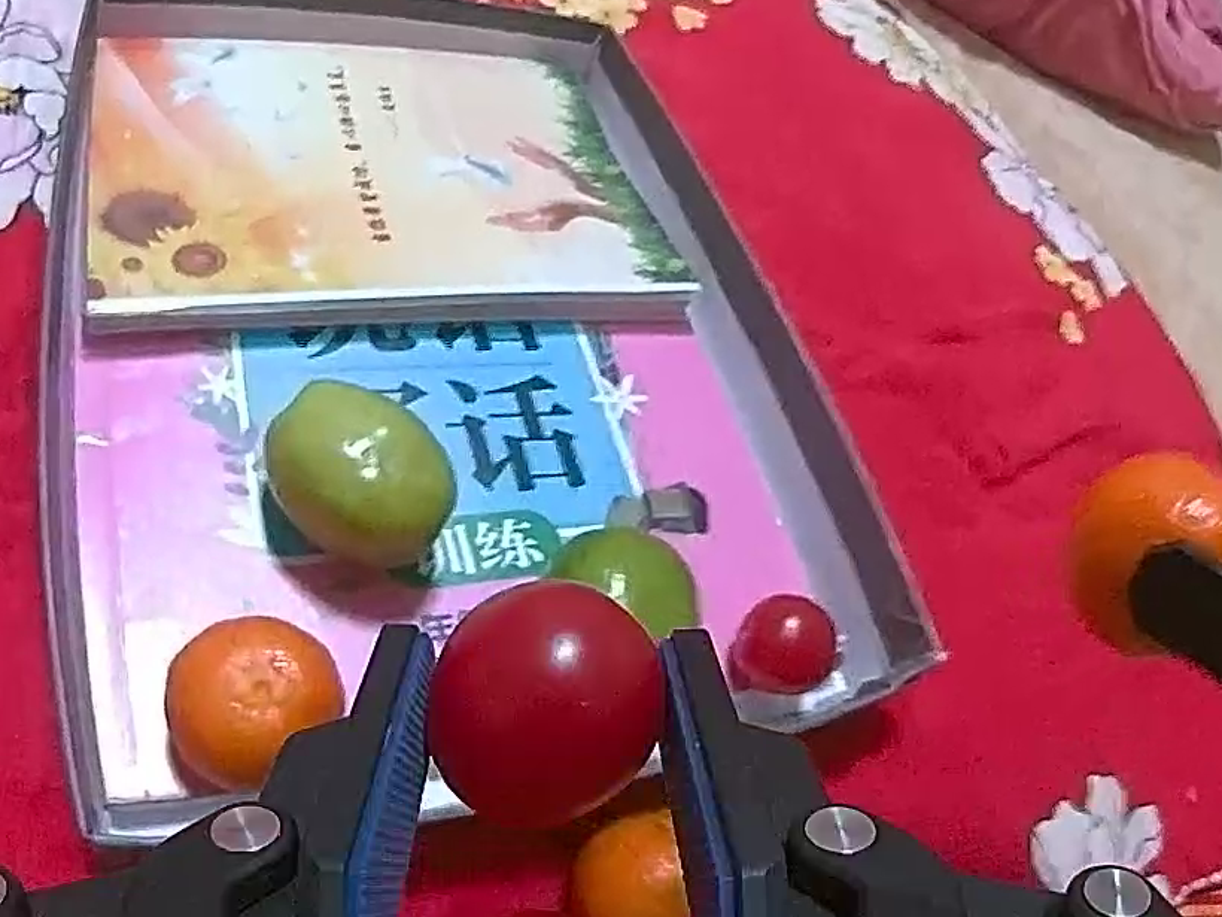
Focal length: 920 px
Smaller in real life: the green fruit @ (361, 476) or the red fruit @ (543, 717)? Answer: The red fruit.
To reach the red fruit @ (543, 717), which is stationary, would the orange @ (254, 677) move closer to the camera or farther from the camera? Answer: Closer.
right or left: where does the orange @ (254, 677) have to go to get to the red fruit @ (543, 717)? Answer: Right.
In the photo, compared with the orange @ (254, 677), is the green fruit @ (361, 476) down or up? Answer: Up.
